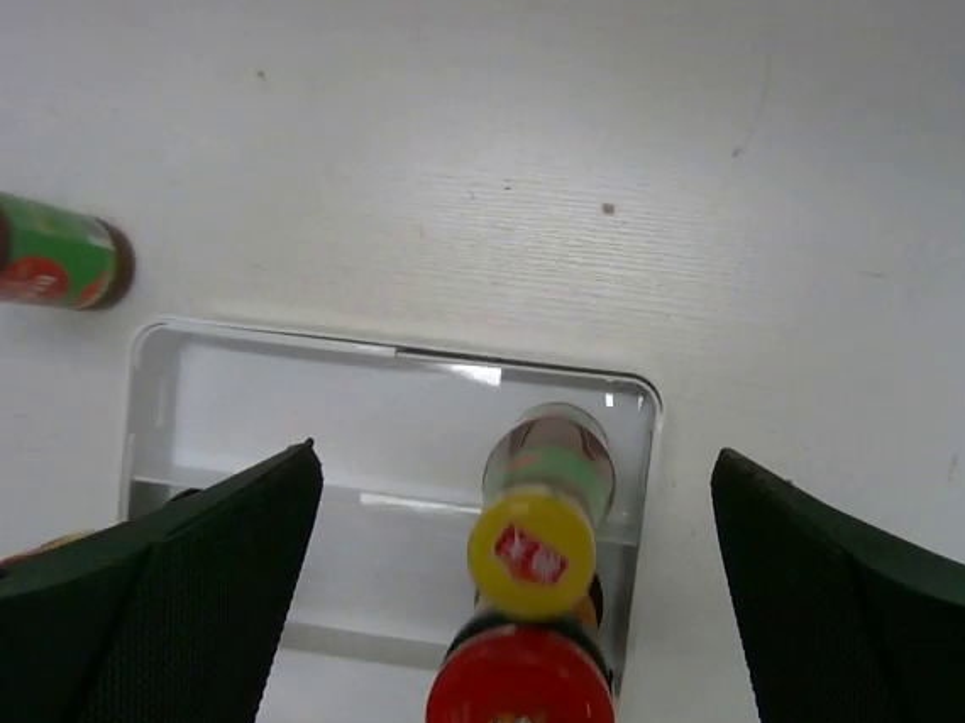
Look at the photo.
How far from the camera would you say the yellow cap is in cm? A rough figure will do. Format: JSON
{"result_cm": 17}
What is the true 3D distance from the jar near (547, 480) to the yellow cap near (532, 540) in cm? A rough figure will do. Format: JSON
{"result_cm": 2}
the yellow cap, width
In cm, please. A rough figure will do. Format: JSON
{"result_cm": 3}
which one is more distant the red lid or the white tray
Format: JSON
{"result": "white tray"}
